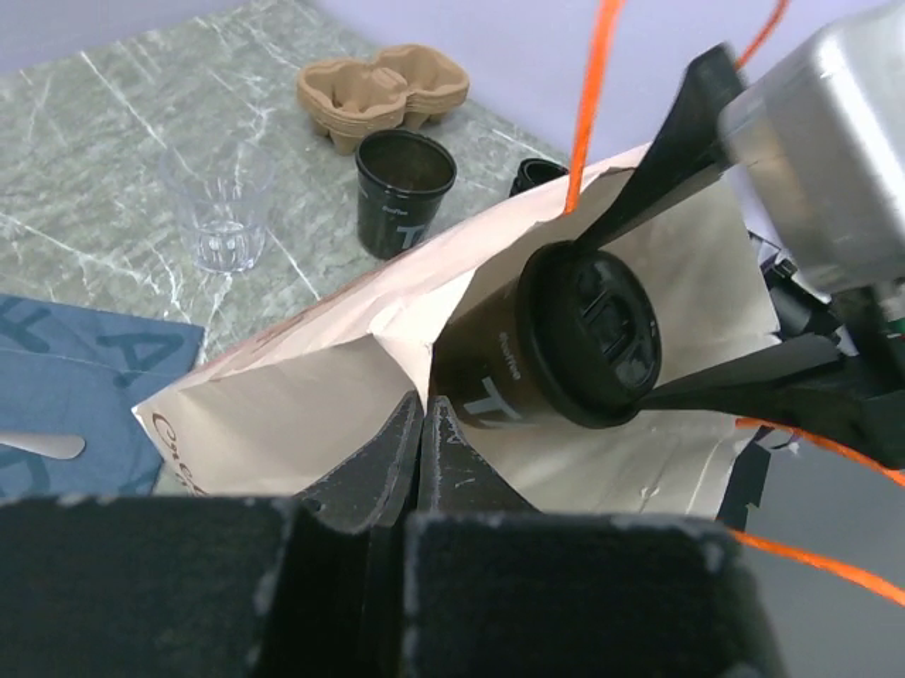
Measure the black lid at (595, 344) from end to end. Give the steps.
Physical span ≈ 8.4 cm
Endpoints: (551, 245), (628, 418)
Span in pixels = sqrt((628 - 551)^2 + (418 - 245)^2) = 189 px
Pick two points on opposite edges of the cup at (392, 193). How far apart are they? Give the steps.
Physical span ≈ 7.5 cm
Endpoints: (359, 195), (446, 192)
Span in pixels = sqrt((446 - 359)^2 + (195 - 192)^2) = 87 px
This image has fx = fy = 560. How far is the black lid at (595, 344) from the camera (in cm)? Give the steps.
Depth = focal length * physical span / span in pixels = 560 * 8.4 / 189 = 24.9 cm
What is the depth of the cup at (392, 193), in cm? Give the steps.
Depth = focal length * physical span / span in pixels = 560 * 7.5 / 87 = 48.3 cm
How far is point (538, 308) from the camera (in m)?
0.239
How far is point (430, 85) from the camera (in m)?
0.685
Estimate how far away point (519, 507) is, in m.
0.078
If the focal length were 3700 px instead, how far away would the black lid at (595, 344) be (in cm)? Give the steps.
Depth = focal length * physical span / span in pixels = 3700 * 8.4 / 189 = 164.4 cm
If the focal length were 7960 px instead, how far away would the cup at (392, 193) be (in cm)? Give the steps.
Depth = focal length * physical span / span in pixels = 7960 * 7.5 / 87 = 686.2 cm
